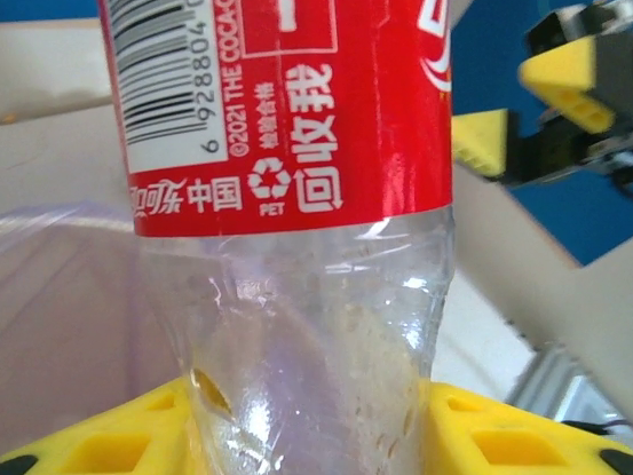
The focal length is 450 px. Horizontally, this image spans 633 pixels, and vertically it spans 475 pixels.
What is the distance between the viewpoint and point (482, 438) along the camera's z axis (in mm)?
70

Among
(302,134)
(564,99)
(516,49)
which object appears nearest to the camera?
(302,134)

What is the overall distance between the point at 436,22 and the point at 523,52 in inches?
27.31

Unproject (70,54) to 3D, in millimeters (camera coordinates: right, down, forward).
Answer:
(-325, -242, 585)

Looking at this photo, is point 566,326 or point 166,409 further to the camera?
point 566,326

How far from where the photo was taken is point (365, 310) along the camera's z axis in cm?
7.5

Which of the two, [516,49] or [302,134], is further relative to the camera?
[516,49]

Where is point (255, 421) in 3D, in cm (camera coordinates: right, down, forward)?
(-1.0, 3.0, 7.3)

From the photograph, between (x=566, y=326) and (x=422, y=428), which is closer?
(x=422, y=428)

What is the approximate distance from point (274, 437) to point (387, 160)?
1.91 inches

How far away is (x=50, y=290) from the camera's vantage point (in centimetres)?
24.5

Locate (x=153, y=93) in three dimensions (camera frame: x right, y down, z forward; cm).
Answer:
(-2.6, -2.3, 7.1)

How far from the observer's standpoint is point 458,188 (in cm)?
80.6

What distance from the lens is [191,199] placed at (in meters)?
0.072

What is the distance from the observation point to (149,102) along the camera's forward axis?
0.072m

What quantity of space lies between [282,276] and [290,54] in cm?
3.4

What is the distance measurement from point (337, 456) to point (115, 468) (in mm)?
36

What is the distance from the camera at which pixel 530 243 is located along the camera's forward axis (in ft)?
2.487

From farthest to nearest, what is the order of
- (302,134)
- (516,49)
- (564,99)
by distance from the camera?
1. (516,49)
2. (564,99)
3. (302,134)

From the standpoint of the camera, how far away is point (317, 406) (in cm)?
7.3

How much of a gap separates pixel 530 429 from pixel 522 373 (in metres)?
0.726

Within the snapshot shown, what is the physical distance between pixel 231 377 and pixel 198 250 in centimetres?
2.2

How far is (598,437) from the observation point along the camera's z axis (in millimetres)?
67
